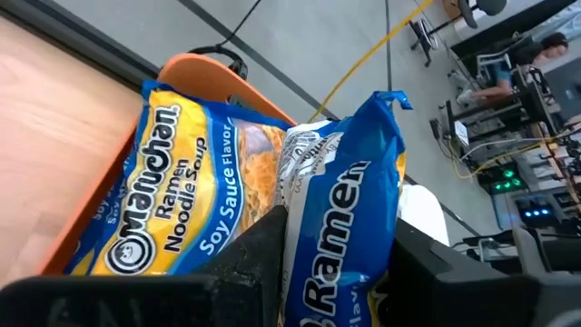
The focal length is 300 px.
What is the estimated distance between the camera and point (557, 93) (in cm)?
316.1

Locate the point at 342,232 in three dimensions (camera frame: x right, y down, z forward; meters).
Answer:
(0.013, 0.017, 0.074)

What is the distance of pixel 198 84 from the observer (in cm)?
19.8

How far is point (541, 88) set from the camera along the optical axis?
3192 mm

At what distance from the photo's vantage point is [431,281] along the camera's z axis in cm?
5.8

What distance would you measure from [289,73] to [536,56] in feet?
11.330

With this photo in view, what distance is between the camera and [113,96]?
22.2 centimetres

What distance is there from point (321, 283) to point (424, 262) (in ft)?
0.084

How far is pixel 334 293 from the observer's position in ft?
0.237

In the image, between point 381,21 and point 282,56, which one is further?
point 381,21

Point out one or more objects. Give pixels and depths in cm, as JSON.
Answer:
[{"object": "blue packet", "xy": [340, 226], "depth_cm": 7.5}, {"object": "orange bin", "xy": [195, 77], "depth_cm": 19.5}, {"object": "soy sauce packet", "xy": [182, 182], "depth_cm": 16.3}]

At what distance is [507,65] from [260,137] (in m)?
4.398

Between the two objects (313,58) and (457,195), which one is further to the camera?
(457,195)

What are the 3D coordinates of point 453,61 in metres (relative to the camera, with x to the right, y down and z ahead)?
(2.786, -1.783, 5.032)

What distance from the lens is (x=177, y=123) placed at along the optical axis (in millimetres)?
171

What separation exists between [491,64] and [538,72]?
1.792 ft

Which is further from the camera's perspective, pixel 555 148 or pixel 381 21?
pixel 555 148

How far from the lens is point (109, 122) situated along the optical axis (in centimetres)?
21.5
